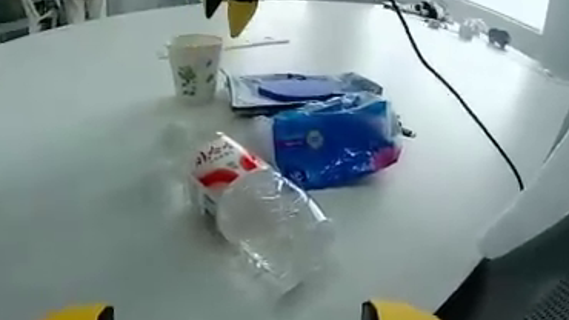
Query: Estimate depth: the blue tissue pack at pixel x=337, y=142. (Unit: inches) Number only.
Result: 12.2
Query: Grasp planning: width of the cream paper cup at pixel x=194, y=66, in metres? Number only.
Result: 0.060
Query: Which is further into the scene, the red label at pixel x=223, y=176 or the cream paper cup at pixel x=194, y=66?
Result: cream paper cup
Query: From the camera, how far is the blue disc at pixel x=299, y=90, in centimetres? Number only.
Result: 43.1
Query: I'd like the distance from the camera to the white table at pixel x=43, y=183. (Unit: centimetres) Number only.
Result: 28.8
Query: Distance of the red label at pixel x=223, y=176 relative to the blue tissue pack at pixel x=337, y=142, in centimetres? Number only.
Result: 14.2
